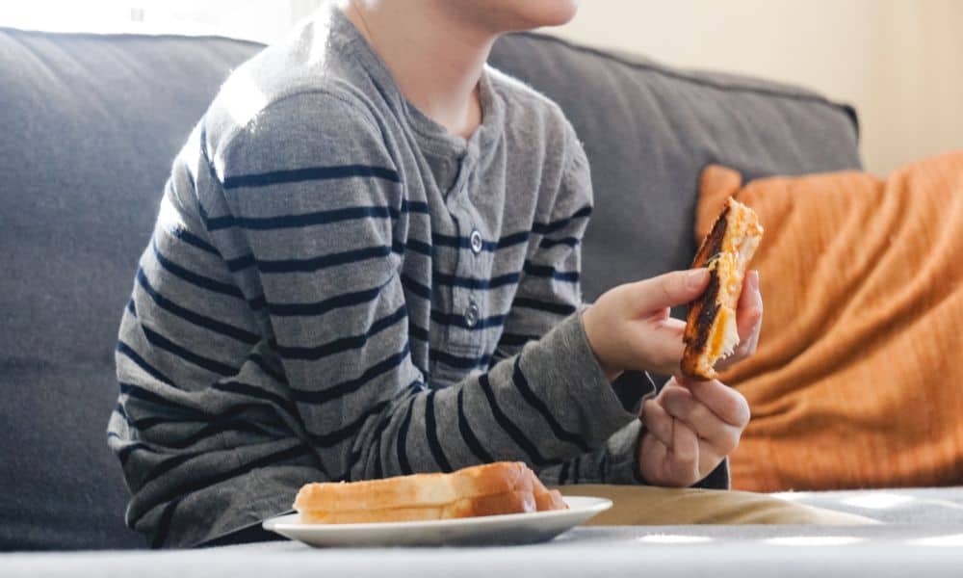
the white plate at (445, 528) actual length ... 7 in
real length of the shirt cuff at (576, 380) ... 3 in
the slice of bread at (429, 496) actual length ... 5 in
width (the striped sweater at (358, 298)) ... 14 in
the shirt cuff at (576, 380) distance from viewpoint ... 49 in
